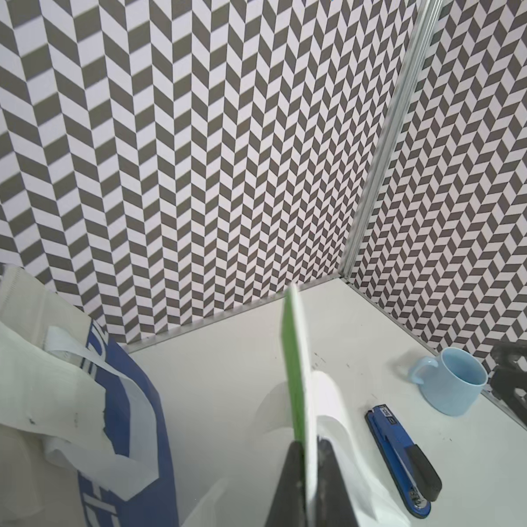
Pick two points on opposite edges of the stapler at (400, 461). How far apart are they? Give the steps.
Physical size: about 5.8 cm
Edges: (388, 467), (422, 451)
Size in pixels = sqrt((422 - 388)^2 + (467 - 451)^2) = 38 px
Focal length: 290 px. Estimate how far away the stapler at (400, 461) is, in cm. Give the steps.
Distance = focal length * physical size / size in pixels = 290 * 5.8 / 38 = 44.3 cm
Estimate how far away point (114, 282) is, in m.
0.473
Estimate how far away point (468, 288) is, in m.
0.667
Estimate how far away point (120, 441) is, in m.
0.281
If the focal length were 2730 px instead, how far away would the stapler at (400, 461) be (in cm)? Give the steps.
Distance = focal length * physical size / size in pixels = 2730 * 5.8 / 38 = 416.7 cm
